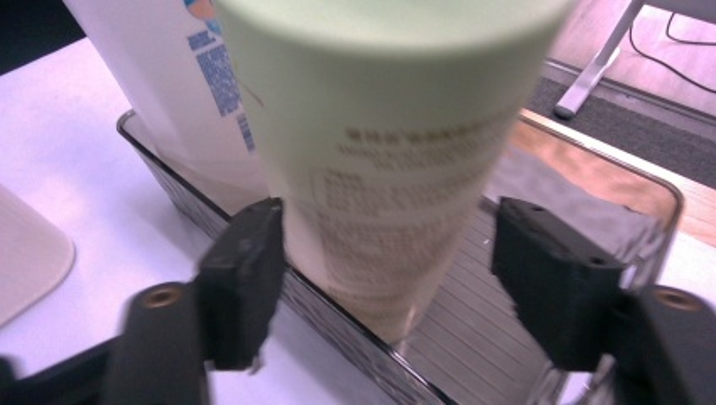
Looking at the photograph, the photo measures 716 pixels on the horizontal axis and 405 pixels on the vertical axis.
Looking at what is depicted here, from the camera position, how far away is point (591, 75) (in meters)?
1.328

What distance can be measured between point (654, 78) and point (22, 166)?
1793 millimetres

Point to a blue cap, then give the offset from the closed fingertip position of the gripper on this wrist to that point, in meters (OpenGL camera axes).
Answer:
(171,86), offset (-0.094, 0.061, -0.054)

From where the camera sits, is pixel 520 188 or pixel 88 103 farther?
pixel 88 103

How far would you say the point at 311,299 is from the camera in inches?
6.22

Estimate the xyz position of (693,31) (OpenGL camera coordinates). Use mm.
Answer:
(1412, 722, -1532)

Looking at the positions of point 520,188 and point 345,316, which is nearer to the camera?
point 345,316

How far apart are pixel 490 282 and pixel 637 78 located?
1.568 meters

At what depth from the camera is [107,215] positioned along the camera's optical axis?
0.258 meters

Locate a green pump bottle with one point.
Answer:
(397, 142)

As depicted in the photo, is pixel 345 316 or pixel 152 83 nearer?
pixel 345 316

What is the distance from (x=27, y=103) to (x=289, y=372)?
0.341m

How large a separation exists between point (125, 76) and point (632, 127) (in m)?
1.475

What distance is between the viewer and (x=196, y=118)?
18.4 centimetres

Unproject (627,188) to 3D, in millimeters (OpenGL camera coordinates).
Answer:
(145, 8, -195)

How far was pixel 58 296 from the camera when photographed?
224mm

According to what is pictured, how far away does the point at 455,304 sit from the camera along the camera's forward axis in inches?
8.68

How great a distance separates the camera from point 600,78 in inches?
52.43

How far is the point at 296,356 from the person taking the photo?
0.667 ft

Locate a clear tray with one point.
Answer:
(473, 311)
